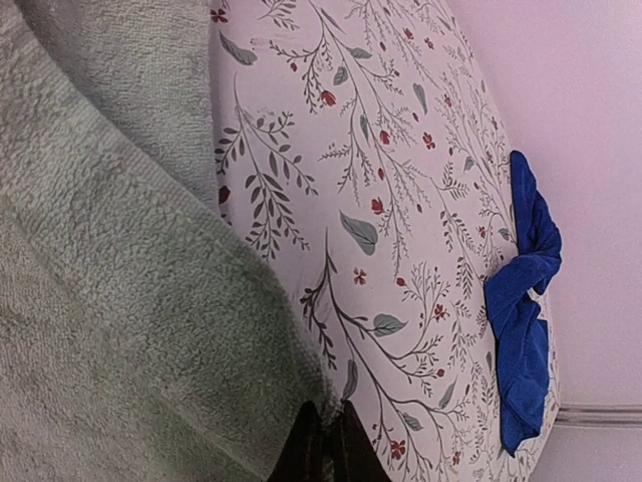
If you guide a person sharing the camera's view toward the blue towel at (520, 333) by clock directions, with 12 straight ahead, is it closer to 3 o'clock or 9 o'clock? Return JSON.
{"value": "3 o'clock"}
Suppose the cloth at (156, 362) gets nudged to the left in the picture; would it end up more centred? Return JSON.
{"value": "no"}
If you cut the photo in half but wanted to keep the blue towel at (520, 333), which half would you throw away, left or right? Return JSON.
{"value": "left"}
